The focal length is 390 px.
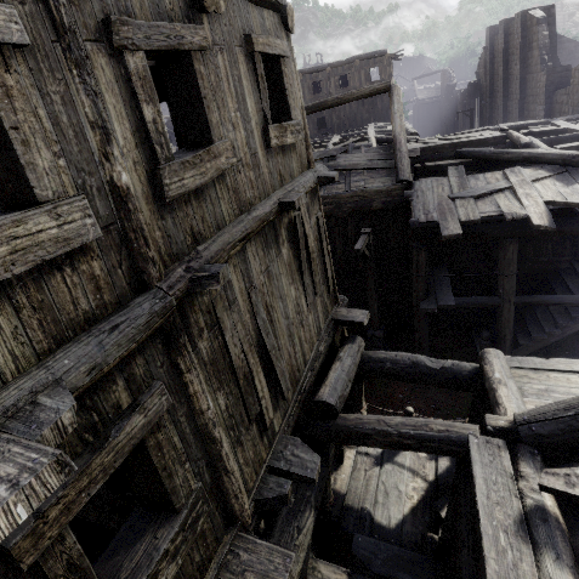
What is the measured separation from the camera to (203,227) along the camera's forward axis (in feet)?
12.6

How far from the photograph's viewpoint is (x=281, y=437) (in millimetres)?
5203

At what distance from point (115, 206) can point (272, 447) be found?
3.60 m

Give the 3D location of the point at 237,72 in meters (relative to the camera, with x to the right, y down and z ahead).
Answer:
(-0.64, -2.62, 4.41)

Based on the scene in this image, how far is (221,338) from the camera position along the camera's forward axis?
160 inches

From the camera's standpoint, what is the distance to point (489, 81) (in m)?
35.7

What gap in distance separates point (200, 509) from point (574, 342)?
46.5 feet

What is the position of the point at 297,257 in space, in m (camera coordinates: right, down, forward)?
(0.11, -0.52, 6.08)

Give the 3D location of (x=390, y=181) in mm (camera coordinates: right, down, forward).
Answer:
(3431, -3791, 13500)

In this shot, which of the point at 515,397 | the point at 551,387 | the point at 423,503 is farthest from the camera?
the point at 423,503

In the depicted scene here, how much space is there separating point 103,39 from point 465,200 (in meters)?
10.8

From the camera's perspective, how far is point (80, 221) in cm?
244

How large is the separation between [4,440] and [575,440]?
17.0ft

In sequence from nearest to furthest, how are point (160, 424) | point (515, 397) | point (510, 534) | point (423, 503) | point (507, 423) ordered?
point (160, 424)
point (510, 534)
point (507, 423)
point (515, 397)
point (423, 503)

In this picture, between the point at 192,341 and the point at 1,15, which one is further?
the point at 192,341

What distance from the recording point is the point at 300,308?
243 inches

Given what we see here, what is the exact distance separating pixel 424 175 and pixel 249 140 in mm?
12160

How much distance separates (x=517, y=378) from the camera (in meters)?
6.37

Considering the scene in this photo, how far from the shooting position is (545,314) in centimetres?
1259

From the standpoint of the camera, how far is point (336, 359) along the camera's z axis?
22.3 feet

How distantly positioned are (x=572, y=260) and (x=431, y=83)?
249 ft

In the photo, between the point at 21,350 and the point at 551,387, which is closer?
the point at 21,350

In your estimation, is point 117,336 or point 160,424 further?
point 160,424
